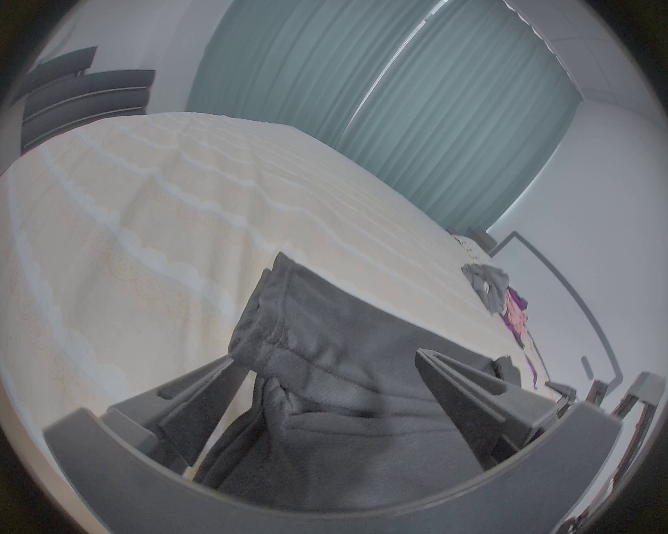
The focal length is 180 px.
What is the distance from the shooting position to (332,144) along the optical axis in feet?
4.496

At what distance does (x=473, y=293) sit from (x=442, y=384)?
24.33 inches

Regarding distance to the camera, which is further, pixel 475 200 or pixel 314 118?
pixel 475 200

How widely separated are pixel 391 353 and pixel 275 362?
0.109 metres

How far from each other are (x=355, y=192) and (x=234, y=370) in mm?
509

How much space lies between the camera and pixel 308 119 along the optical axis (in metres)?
1.272

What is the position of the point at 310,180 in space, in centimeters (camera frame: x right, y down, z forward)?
(-5.0, -18.7, 36.6)

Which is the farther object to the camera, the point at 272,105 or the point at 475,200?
the point at 475,200

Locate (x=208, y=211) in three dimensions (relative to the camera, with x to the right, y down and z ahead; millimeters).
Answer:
(-124, -55, 152)

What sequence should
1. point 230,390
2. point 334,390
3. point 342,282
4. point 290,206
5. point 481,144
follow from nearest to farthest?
point 230,390, point 334,390, point 342,282, point 290,206, point 481,144

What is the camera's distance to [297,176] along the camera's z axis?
342 millimetres

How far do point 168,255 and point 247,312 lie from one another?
0.075 m

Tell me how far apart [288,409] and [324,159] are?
738 millimetres

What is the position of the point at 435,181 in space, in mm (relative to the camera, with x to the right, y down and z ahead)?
(928, -782, 1428)

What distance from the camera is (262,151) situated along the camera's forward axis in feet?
1.151

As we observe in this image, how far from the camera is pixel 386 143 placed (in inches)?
51.38

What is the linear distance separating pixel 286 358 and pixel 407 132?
1.750m

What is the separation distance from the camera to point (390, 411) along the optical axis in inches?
4.47

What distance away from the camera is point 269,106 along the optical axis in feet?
4.048

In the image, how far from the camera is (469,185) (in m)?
1.385

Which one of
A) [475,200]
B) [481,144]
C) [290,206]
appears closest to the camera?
[290,206]

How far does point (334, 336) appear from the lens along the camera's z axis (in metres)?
0.136
